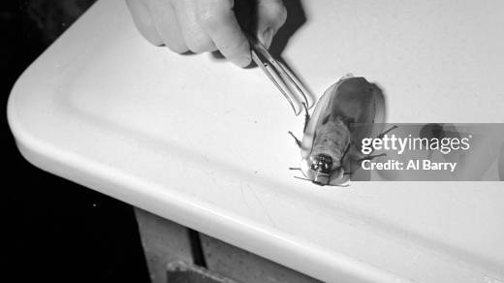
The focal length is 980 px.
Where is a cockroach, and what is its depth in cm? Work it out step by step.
Location: (339, 130)
Endpoints: (312, 182), (365, 79)
Span in pixels = √((365 - 312)² + (182 - 79)²) = 116 px
Real span ≈ 6.6 cm
Depth = focal length · real span / span in pixels = 980 · 6.6 / 116 = 55.8 cm
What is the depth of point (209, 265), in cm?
70.4
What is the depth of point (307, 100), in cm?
58.6
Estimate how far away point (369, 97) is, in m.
0.58
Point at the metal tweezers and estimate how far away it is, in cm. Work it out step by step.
Location: (280, 77)
Endpoints: (249, 36), (307, 109)
Span in pixels = √((307 - 249)² + (109 - 36)²) = 93 px
Real span ≈ 5.6 cm
Depth = focal length · real span / span in pixels = 980 · 5.6 / 93 = 59.0 cm
